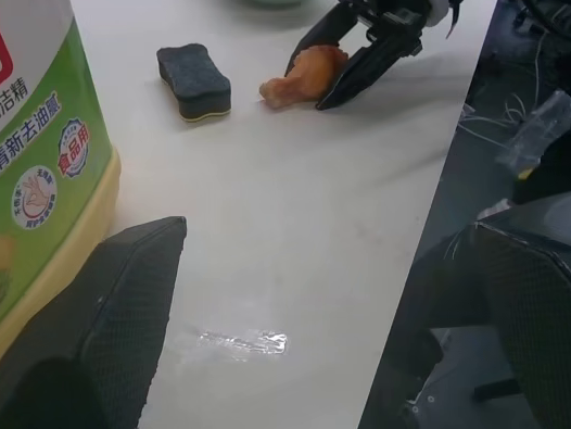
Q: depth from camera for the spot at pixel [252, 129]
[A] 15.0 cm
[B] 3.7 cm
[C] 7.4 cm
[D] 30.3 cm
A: D
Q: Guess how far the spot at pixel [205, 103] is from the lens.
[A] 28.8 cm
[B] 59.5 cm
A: A
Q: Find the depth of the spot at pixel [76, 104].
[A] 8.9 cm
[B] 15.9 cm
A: B
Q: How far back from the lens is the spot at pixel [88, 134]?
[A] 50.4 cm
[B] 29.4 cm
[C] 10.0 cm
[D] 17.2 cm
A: D
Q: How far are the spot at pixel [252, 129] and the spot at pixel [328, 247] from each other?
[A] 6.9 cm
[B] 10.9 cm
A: B
